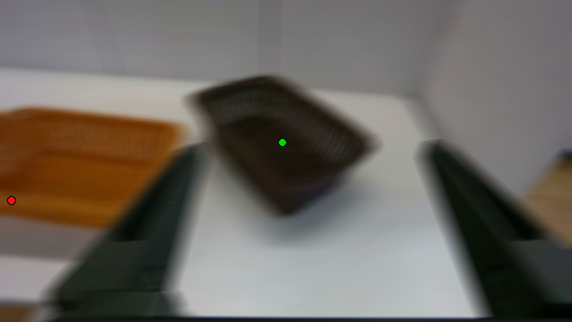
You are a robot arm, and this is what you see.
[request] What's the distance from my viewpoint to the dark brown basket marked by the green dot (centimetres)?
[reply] 55.9 centimeters
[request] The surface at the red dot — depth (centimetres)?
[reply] 34.2 centimeters
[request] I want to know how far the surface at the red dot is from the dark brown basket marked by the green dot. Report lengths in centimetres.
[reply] 39.5 centimeters
